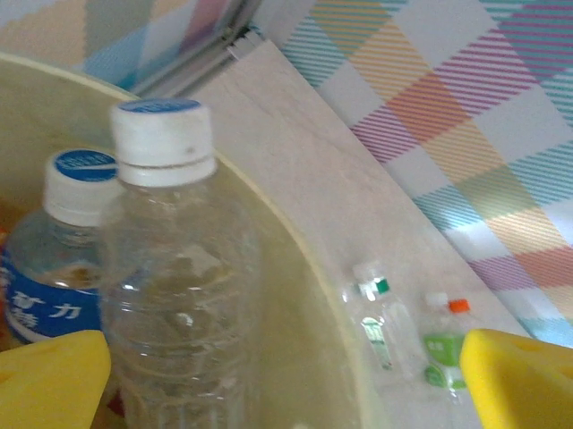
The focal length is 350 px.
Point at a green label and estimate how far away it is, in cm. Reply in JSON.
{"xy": [372, 326], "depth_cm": 48.6}
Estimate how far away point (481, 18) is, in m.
0.397
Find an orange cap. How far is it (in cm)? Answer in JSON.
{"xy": [458, 306], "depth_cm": 57.7}
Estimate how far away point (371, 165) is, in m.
0.605
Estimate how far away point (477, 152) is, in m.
0.512
